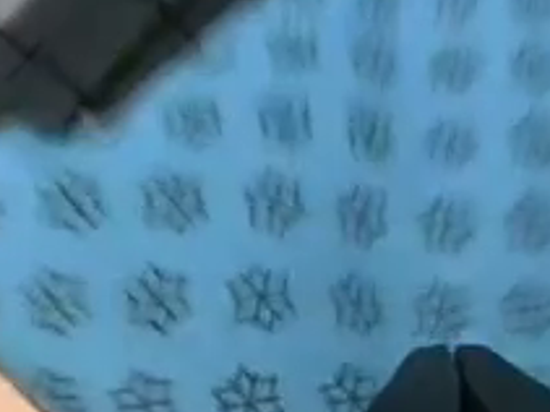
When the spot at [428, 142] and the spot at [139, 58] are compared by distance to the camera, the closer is the spot at [428, 142].
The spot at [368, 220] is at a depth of 15 cm.
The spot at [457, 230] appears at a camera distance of 15 cm.
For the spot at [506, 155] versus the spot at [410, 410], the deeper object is the spot at [506, 155].
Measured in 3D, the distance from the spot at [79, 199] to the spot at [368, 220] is 5 cm.
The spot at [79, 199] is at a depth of 14 cm.
